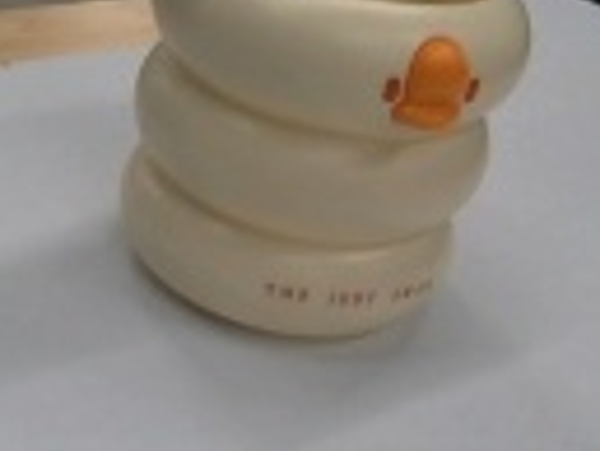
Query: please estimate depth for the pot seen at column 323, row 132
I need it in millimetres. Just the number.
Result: 260
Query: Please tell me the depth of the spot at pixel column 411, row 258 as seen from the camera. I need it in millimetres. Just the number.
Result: 291
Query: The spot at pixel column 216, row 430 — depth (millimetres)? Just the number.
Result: 256
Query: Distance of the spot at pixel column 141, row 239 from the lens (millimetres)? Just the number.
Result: 294
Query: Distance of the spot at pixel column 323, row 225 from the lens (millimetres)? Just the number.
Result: 269
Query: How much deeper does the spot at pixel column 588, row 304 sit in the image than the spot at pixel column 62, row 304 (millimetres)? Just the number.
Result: 67
